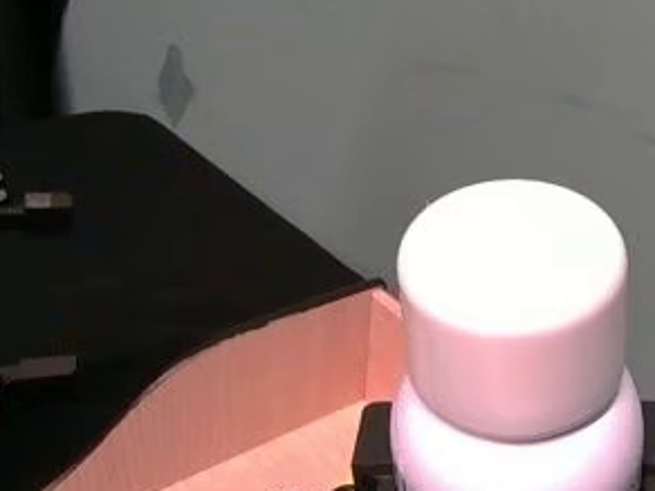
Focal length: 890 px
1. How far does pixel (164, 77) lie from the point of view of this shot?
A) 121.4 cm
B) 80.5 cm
B
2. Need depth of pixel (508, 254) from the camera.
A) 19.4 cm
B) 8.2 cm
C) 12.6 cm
C
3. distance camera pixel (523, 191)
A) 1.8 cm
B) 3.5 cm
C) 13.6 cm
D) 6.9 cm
C
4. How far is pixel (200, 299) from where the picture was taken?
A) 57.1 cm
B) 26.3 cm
A
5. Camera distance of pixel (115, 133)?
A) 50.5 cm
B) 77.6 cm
B
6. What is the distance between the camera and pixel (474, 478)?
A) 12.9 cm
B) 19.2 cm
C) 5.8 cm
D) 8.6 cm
A
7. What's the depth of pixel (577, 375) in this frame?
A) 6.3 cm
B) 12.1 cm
B
